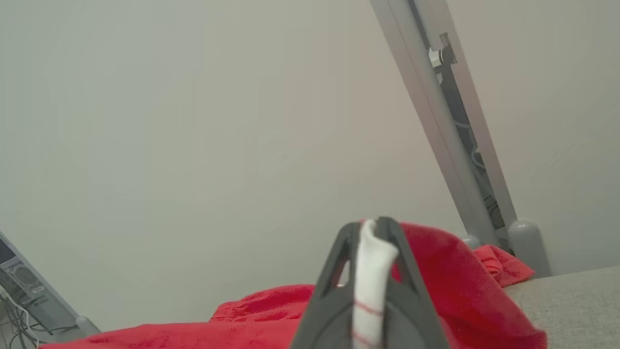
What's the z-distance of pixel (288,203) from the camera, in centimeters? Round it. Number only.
64
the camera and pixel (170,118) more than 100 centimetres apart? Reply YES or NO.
NO
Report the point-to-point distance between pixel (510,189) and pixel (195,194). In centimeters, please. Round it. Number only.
49
